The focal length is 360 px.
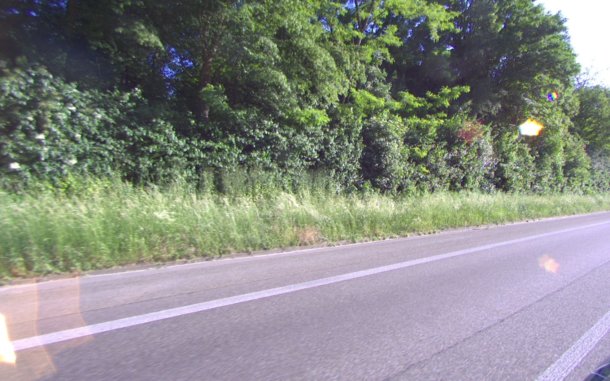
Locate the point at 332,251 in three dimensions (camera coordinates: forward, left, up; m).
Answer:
(8.98, -0.69, -1.48)

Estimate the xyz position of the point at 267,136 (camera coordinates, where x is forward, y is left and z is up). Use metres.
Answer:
(14.15, 1.45, 2.04)

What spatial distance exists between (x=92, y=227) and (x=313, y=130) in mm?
10652

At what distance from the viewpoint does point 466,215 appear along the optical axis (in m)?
15.8

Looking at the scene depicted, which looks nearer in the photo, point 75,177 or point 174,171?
point 75,177

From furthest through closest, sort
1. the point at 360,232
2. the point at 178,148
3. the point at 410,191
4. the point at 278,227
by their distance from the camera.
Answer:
1. the point at 410,191
2. the point at 178,148
3. the point at 360,232
4. the point at 278,227

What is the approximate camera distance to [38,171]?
981 cm

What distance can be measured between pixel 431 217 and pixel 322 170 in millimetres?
5034

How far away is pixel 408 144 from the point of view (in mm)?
20330

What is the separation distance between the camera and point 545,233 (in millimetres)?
12755

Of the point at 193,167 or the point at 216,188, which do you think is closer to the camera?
the point at 216,188

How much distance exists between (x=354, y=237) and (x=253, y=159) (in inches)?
195

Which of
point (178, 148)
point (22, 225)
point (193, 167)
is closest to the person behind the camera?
point (22, 225)

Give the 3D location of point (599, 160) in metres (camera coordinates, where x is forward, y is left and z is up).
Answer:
(45.00, -37.76, 3.78)

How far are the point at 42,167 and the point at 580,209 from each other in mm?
32733

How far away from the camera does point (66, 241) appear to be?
680cm

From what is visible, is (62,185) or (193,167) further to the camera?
(193,167)

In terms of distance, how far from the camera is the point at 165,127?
11.7 meters

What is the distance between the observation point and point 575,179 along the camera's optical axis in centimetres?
3686

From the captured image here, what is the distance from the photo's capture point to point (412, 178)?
2023 centimetres

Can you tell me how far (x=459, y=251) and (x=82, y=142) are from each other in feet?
36.0

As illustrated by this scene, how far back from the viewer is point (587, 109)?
4870 centimetres

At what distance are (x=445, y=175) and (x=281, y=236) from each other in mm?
14970
